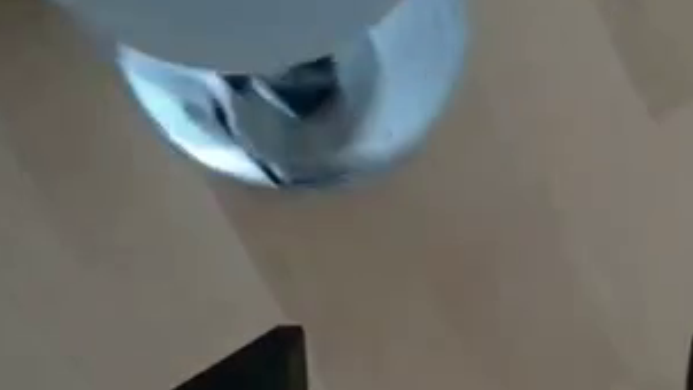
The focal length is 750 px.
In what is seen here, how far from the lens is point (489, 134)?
24.0 cm

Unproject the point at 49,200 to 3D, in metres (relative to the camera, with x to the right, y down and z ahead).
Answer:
(-0.088, 0.002, 0.236)

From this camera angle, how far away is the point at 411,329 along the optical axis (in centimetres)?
24.5

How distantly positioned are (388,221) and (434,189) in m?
0.018

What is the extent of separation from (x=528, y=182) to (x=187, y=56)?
0.153 m

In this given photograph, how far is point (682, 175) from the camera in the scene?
0.792ft

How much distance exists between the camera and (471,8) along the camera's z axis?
0.777 feet

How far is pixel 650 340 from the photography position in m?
0.242

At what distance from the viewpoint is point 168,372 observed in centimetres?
24.6

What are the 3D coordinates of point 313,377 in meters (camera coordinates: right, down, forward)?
(-0.010, 0.060, 0.246)

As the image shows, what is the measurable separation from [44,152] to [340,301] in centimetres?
10.0

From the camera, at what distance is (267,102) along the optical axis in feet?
0.724

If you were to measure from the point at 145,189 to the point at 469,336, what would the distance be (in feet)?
0.371

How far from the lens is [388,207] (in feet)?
0.792

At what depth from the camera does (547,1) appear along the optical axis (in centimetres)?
23.9

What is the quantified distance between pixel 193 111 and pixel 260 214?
4.0cm

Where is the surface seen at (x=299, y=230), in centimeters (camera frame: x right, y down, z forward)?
(-1.4, 1.2, 24.3)

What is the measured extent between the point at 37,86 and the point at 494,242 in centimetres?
14.7
